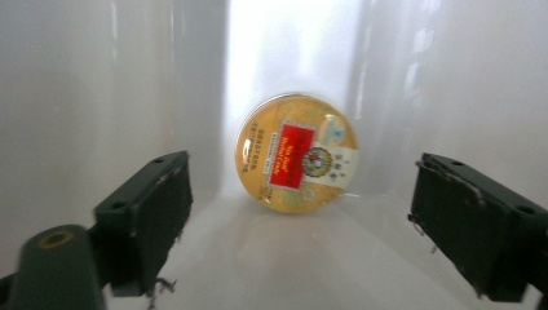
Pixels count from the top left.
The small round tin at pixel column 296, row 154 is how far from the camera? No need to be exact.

In this image, the depth of the small round tin at pixel column 296, row 154 is roughly 19 cm.

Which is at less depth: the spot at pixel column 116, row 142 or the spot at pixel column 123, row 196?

Of the spot at pixel column 116, row 142 and the spot at pixel column 123, row 196, the camera is closer to the spot at pixel column 123, row 196.

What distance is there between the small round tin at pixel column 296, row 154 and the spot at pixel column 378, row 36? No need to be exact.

The direct distance between the small round tin at pixel column 296, row 154 and the spot at pixel column 378, row 36 works out to 9 cm.

